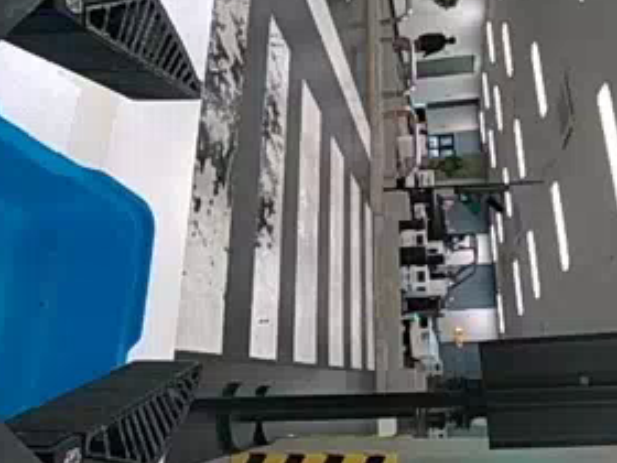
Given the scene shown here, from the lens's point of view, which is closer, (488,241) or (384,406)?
(384,406)

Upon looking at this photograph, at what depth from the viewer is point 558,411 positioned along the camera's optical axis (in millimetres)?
1376

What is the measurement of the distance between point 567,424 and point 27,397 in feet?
4.84

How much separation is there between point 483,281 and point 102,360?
29.372ft

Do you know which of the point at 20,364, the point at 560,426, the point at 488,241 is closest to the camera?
the point at 20,364

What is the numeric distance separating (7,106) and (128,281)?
6.45 inches

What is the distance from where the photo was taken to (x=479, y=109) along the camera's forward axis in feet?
29.92

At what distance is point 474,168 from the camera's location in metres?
8.73

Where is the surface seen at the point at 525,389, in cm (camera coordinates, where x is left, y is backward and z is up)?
(-66.3, -138.8, -48.4)

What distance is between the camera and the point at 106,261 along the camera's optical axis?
0.42 metres

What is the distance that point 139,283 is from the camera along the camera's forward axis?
1.376ft

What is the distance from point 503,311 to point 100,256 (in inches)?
354.54

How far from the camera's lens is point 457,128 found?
8978 mm

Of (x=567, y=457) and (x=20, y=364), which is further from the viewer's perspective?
(x=567, y=457)

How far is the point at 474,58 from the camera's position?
895.3 cm

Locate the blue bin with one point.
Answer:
[65, 263]

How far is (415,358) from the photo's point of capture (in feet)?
24.27

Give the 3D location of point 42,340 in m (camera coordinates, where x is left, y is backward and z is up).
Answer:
(0.205, -0.404, -0.085)
